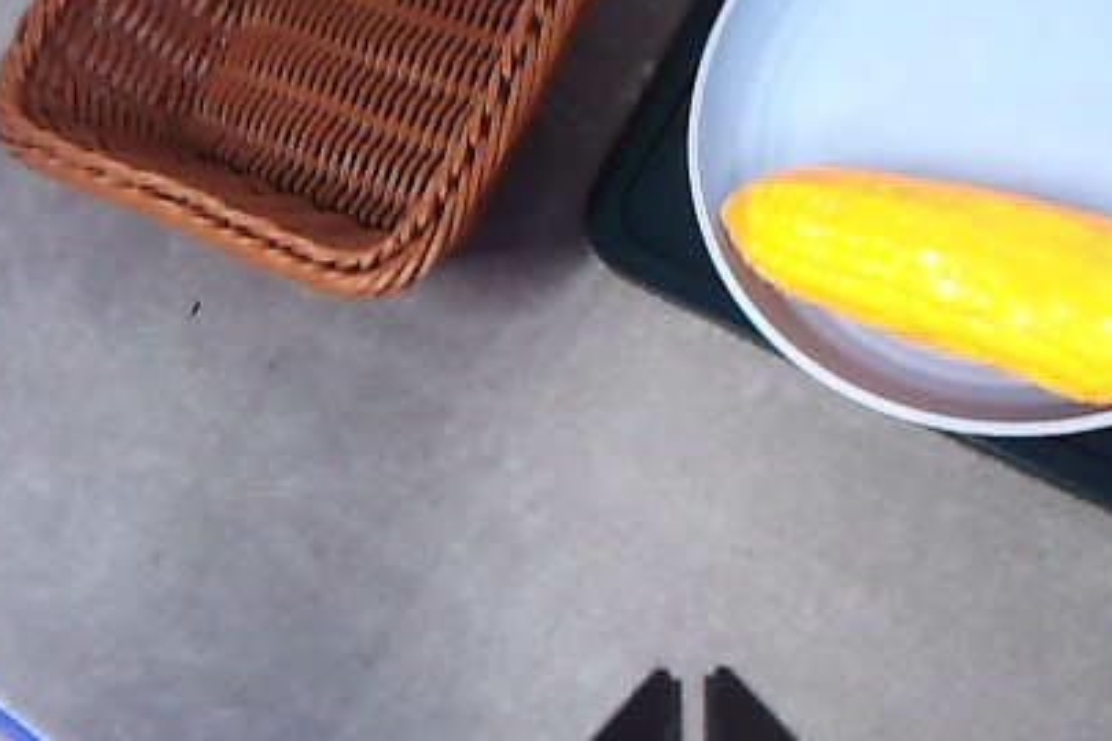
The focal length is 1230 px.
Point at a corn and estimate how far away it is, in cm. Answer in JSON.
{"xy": [1058, 295], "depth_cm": 32.3}
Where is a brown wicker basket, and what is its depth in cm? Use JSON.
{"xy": [308, 83], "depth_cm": 46.0}
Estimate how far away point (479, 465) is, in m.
0.41
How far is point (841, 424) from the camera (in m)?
0.38
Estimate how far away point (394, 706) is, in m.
0.39
